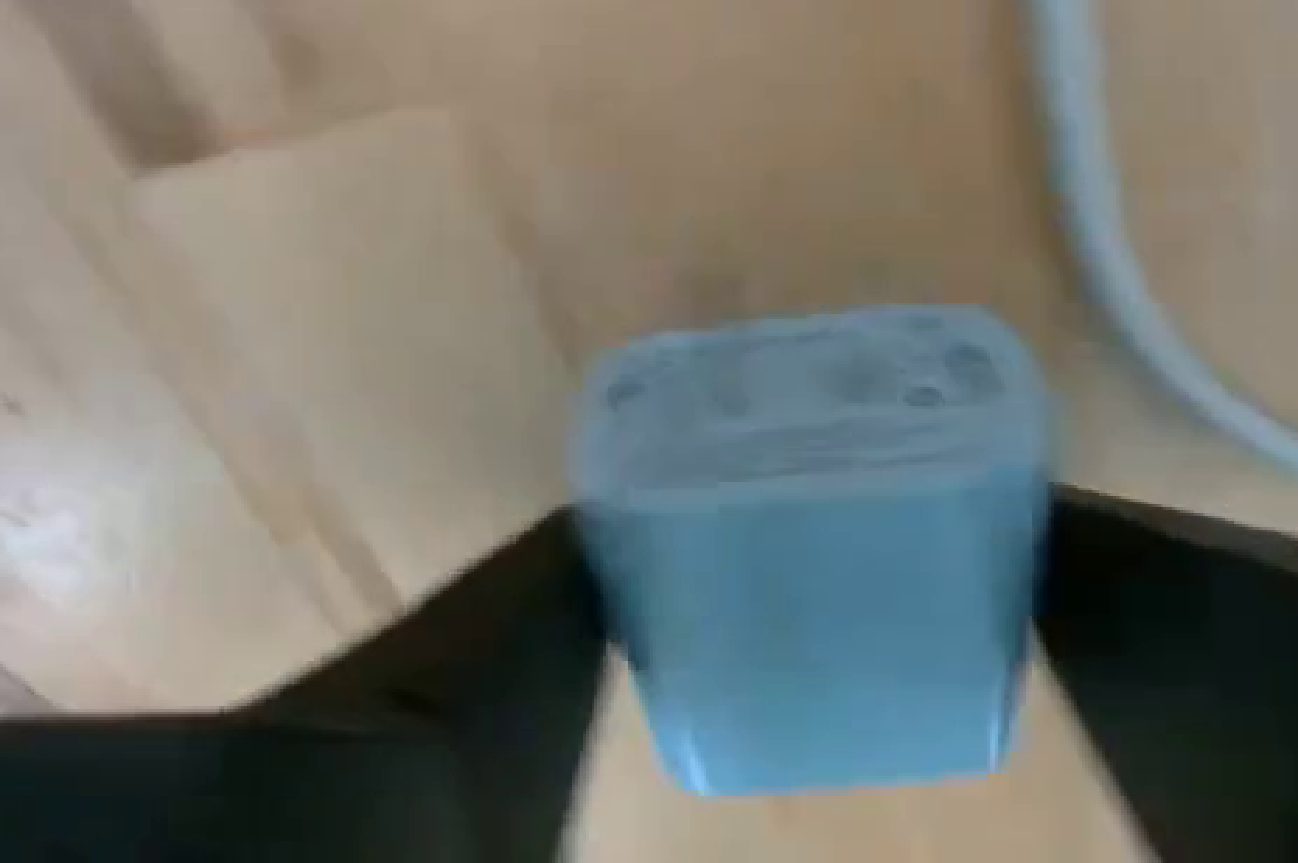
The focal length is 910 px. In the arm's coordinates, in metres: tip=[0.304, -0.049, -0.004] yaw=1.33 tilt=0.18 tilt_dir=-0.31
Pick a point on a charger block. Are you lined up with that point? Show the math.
Charger block: pixel (814, 528)
Going straight down, the gripper lands at: (807, 517)
Error right in the picture ≈ -0.001 m
Error up in the picture ≈ 0.017 m
Picture right, in the arm's axes = (cos(yaw), sin(yaw)) = (cos(1.33), sin(1.33)) = (0.238, 0.971)
Picture up, in the arm's axes = (-sin(yaw), cos(yaw)) = (-0.971, 0.238)
Move = error right × picture right + error up × picture up = -0.001 × (0.238, 0.971) + 0.017 × (-0.971, 0.238) = (-0.017, 0.003) m
Target = tip + move = (0.304, -0.049) + (-0.017, 0.003) = (0.287, -0.046) m
Length of the move = √((-0.017)² + 0.003²) = 0.017 m
Lined up (within 0.02 m)? 0.017 < 0.02, so yes
